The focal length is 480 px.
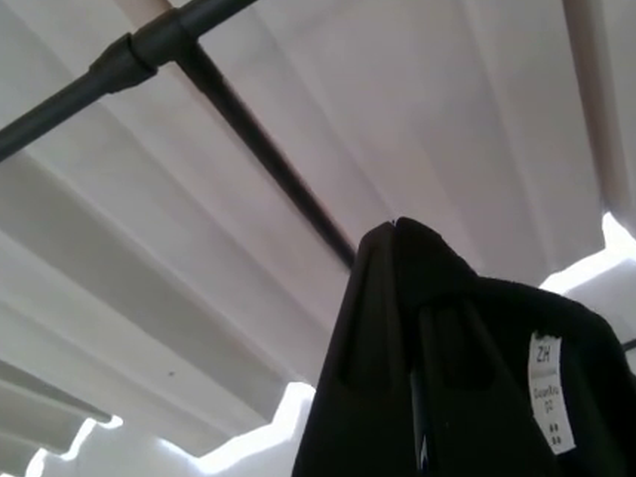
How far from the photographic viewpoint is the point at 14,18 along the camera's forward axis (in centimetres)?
72.9

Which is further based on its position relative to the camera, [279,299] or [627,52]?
[279,299]

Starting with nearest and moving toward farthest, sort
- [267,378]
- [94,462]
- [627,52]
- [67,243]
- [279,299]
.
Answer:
[627,52] → [67,243] → [279,299] → [267,378] → [94,462]

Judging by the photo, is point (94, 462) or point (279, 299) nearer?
point (279, 299)

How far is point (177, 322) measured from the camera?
1188 millimetres

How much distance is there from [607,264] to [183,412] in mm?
1246

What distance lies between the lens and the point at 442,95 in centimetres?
83.7

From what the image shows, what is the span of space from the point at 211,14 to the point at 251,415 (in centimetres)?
128.8

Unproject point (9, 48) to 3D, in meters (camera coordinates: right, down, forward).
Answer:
(-0.457, -0.283, 0.754)

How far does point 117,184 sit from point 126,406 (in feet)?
2.314

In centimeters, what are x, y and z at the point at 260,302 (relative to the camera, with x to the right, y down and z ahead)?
(-14.2, 16.1, 119.9)

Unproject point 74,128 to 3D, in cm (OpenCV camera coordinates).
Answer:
(-40.6, -18.4, 84.0)

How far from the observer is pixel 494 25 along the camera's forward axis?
767 mm

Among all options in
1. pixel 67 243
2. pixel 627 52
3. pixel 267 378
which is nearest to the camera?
pixel 627 52

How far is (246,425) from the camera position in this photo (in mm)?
1477

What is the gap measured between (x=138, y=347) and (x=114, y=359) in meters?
0.068

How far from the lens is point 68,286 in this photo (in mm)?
1048

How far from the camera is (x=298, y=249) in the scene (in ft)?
3.596

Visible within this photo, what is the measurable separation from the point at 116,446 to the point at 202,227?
1.144 meters

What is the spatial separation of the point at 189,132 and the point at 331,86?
0.866 feet

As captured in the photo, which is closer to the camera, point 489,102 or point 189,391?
point 489,102

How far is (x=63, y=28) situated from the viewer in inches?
29.14

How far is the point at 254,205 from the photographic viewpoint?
992 mm
